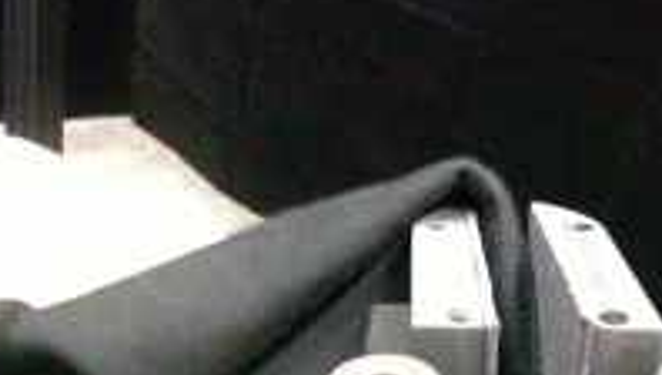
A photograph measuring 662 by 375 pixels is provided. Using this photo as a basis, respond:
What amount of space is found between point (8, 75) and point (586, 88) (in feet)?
3.734

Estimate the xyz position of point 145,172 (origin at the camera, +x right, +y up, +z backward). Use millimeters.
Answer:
(-384, 30, -1613)

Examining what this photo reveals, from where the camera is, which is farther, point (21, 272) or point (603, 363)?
point (21, 272)

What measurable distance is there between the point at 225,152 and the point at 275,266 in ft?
4.817

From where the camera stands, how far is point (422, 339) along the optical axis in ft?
0.255

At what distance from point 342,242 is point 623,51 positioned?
1.055 metres

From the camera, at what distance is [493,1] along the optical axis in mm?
1130

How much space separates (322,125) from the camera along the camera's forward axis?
137.8 centimetres

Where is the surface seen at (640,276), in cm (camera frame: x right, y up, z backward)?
(51.9, -14.8, -115.4)

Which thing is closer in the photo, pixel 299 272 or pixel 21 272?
pixel 299 272

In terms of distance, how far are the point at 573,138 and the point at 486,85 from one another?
16.7cm

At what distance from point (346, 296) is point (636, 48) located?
41.43 inches

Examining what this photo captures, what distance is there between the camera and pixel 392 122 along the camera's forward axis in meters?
1.287

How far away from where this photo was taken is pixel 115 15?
1626mm

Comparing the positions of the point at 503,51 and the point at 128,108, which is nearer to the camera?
the point at 503,51

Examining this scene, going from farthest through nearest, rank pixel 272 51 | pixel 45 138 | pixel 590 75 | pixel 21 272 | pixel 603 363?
pixel 45 138 > pixel 272 51 > pixel 590 75 > pixel 21 272 > pixel 603 363

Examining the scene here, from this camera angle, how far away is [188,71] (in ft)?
5.177

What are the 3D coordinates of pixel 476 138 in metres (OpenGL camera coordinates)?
(0.248, 0.082, -1.214)

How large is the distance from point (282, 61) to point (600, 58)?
0.596 meters

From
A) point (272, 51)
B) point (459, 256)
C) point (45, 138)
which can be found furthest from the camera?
point (45, 138)

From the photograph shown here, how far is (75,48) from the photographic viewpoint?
1.601m

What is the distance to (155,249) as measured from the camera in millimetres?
428

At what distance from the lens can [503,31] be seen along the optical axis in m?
1.134
